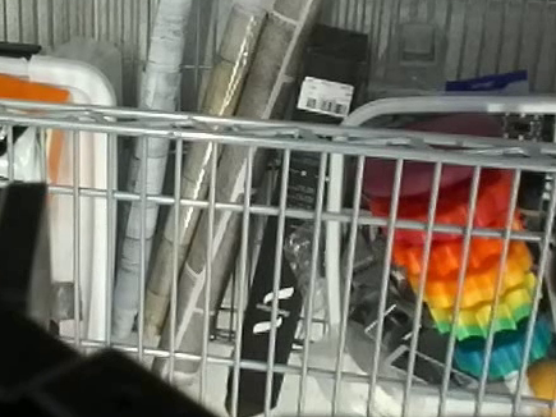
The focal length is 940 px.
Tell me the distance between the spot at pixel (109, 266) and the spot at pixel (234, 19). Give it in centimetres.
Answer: around 30.6 cm
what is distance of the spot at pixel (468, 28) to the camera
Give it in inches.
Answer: around 44.2 in
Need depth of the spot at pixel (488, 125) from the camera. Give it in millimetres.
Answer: around 957 mm
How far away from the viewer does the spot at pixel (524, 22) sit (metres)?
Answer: around 1.116 m
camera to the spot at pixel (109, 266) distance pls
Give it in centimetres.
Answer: around 91.3 cm
